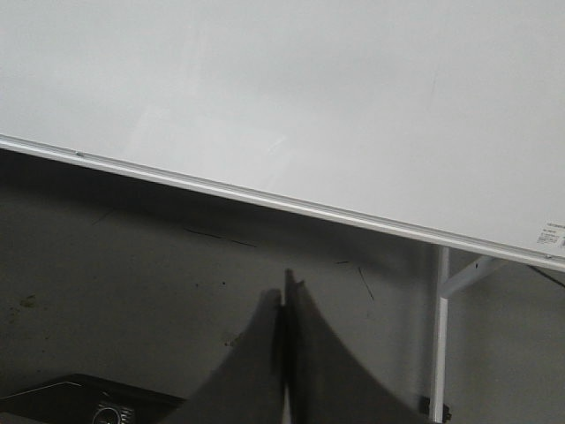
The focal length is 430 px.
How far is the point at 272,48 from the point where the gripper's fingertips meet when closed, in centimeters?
32.1

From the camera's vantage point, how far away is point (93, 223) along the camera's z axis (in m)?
1.163

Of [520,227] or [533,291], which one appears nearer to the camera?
[520,227]

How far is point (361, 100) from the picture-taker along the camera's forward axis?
0.400m

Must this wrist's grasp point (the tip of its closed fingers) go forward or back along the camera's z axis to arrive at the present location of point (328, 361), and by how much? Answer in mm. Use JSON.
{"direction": "back", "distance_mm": 39}

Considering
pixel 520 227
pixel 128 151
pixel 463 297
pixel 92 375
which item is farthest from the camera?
pixel 463 297

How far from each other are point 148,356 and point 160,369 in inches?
1.64

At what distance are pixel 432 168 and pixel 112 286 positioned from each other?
906 millimetres

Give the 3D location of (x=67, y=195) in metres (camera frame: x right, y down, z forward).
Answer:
(-0.580, -0.017, 1.197)

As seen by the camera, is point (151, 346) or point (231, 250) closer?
point (151, 346)

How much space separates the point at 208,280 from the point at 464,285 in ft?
1.960

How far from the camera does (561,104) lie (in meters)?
0.371

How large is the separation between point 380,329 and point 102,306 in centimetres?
67.9

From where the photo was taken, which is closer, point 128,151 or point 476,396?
point 128,151

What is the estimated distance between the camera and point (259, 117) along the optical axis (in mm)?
426

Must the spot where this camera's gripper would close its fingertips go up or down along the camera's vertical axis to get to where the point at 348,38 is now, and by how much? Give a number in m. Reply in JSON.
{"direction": "up", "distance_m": 0.172}

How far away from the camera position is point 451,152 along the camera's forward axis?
1.346 feet

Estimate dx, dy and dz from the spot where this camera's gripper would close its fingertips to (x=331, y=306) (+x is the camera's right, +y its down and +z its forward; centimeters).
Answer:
(12.6, 22.9, 97.5)

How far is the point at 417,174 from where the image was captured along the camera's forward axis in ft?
1.405

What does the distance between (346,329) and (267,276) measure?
0.766 ft

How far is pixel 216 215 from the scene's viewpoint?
3.895 ft

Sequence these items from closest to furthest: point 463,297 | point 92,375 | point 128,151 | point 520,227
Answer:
point 520,227
point 128,151
point 92,375
point 463,297

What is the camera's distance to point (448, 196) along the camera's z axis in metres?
0.435

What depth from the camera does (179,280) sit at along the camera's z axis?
110.2 cm

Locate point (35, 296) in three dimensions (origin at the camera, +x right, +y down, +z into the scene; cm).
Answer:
(-59.5, 23.0, 107.0)

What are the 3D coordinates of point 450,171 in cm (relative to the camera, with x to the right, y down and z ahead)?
(16.4, -2.9, 42.1)

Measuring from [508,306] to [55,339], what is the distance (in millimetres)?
1109
